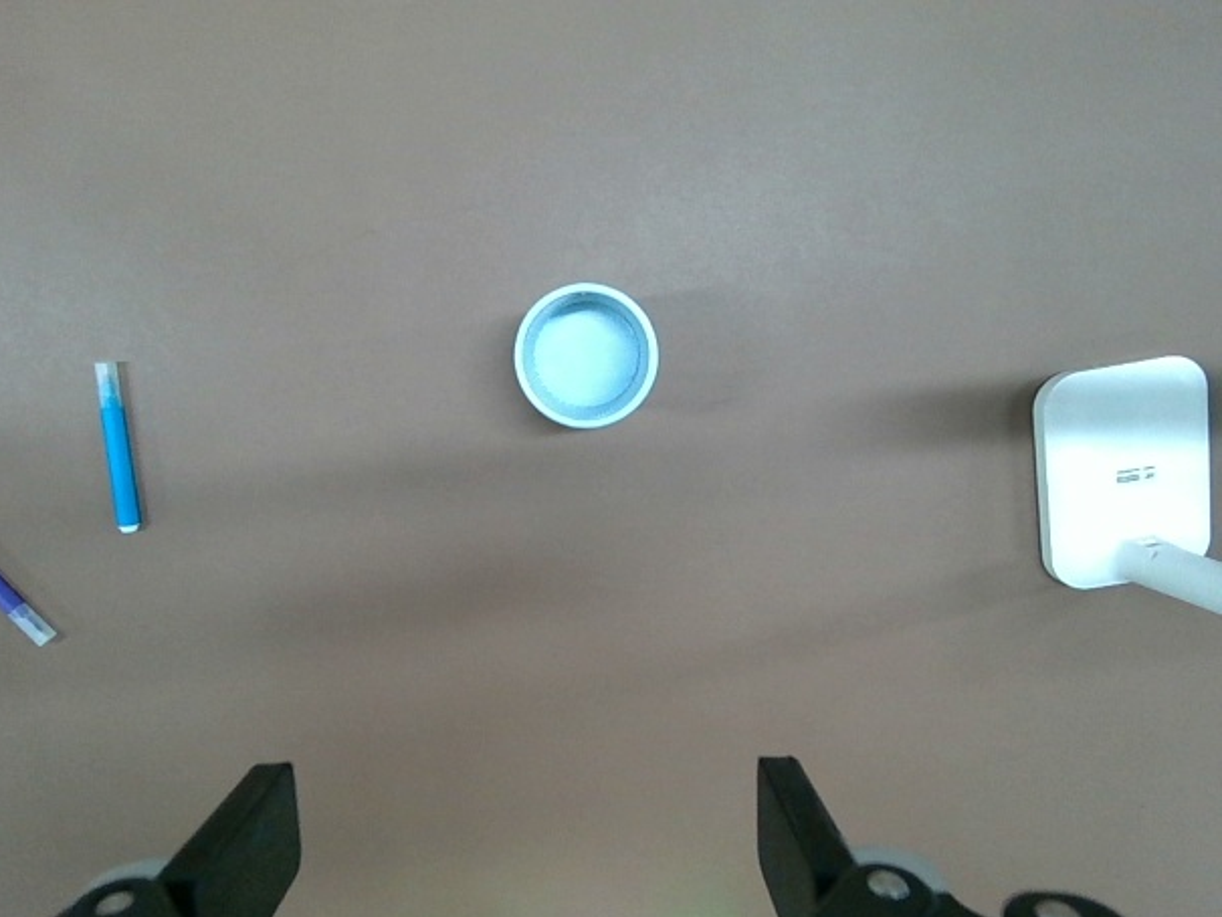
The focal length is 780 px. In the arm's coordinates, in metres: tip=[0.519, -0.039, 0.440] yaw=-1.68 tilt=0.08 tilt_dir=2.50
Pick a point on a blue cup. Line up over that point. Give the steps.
Blue cup: pixel (588, 354)
Going straight down, the gripper lands at: (585, 457)
Error right in the picture ≈ 0.004 m
Error up in the picture ≈ 0.079 m
Picture right, in the arm's axes = (cos(yaw), sin(yaw)) = (cos(-1.68), sin(-1.68)) = (-0.109, -0.994)
Picture up, in the arm's axes = (-sin(yaw), cos(yaw)) = (0.994, -0.109)
Move = error right · picture right + error up · picture up = 0.004 · (-0.109, -0.994) + 0.079 · (0.994, -0.109) = (0.078, -0.013) m
Goal = tip + move = (0.519, -0.039) + (0.078, -0.013) = (0.597, -0.052) m
Length of the move = √(0.078² + (-0.013)²) = 0.079 m
Lined up before moving (within 0.02 m)? 0.079 ≥ 0.02, so no
